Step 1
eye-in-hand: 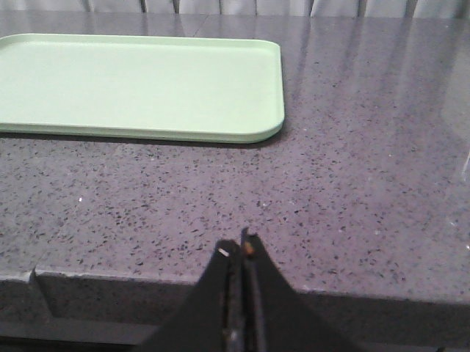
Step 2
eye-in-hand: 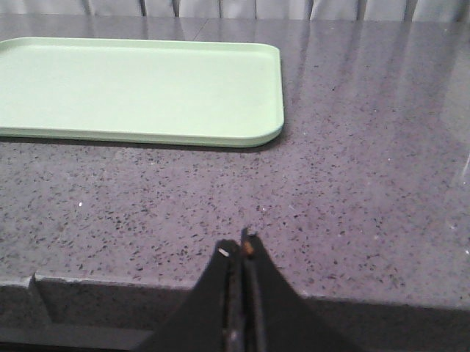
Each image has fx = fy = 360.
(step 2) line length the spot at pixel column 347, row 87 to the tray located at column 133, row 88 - 0.231m
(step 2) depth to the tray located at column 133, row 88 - 0.382m
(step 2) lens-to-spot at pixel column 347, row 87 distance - 0.397m
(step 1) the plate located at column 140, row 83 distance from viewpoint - 0.384m
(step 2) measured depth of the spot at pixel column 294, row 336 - 0.065m
